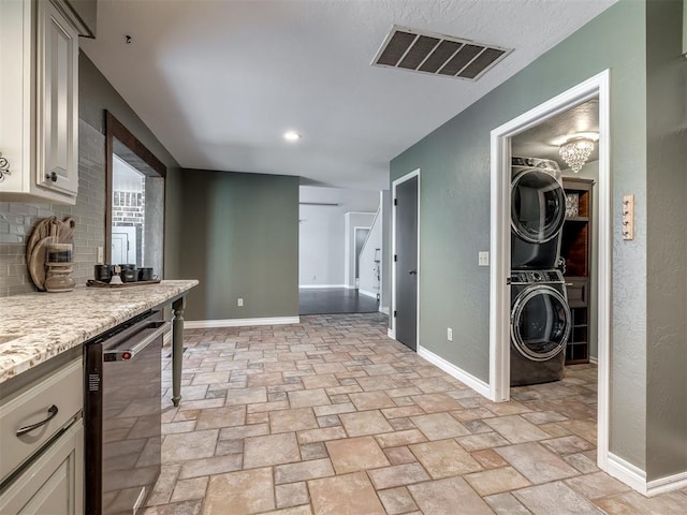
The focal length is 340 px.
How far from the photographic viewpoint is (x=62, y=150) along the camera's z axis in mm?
1497

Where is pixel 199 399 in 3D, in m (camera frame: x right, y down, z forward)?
(-1.08, 1.06, 2.54)

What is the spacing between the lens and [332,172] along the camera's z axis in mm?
5129

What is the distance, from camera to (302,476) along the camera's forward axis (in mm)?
1676

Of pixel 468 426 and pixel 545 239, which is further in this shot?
pixel 545 239

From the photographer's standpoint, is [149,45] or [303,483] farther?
[149,45]

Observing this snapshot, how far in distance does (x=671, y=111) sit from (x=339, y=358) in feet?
10.0

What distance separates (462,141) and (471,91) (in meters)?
0.46

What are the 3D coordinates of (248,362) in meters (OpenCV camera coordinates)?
(-0.95, 1.05, 3.43)

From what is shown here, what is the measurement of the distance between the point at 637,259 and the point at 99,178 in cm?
322

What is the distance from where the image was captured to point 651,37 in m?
1.58

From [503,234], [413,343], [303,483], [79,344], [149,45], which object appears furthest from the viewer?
[413,343]

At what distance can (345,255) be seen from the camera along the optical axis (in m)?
11.0

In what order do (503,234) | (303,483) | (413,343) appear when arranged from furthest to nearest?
(413,343) → (503,234) → (303,483)

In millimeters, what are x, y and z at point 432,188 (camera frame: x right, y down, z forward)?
(906, -708, 3494)

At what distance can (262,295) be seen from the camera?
521 cm

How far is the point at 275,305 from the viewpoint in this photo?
5.26 meters

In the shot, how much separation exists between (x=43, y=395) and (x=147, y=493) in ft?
3.20

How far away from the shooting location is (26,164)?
1290 mm

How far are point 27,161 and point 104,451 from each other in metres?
1.09

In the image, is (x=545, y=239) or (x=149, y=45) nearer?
(x=149, y=45)

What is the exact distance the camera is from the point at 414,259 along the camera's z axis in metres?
3.90

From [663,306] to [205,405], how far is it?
276cm
